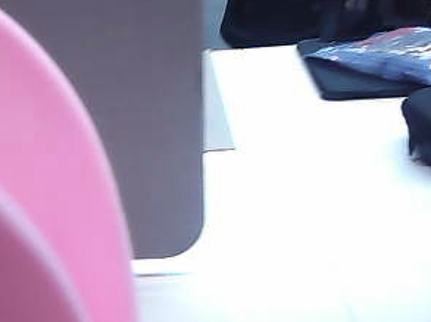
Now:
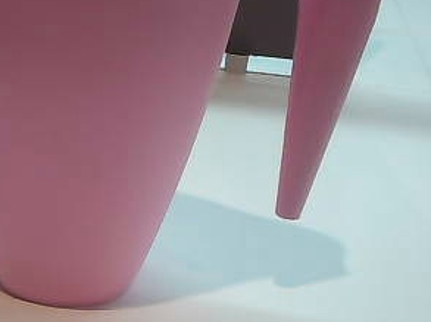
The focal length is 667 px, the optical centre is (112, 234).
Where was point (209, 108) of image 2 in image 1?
out of view
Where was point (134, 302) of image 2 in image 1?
out of view
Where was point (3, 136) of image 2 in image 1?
out of view
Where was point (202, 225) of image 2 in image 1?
out of view
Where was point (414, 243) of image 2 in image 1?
out of view
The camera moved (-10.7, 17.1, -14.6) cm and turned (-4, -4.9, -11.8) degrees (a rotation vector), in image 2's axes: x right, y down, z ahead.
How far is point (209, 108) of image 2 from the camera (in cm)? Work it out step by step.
Same point in image 1: out of view, so can't triangulate
Depth by eye ≈ 61.6 cm
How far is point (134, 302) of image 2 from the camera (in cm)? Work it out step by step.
Same point in image 1: out of view, so can't triangulate
Depth by eye ≈ 36.6 cm
